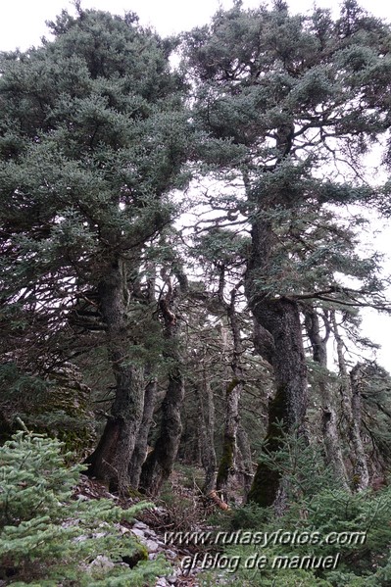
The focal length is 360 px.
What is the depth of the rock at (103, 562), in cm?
240.8
